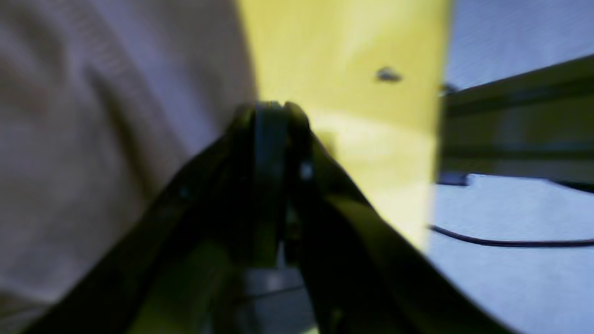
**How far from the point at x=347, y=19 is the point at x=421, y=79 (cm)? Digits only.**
3.9

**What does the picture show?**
A blurry close-up of a dark gripper over a grayish-brown cloth and a flat yellow surface, with a gray metallic-looking object and a thin dark cable on the right.

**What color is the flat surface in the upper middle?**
Yellow

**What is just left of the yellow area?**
A grayish-brown cloth

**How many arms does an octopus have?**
An octopus has eight arms.

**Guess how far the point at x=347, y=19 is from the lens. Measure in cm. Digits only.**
15.7

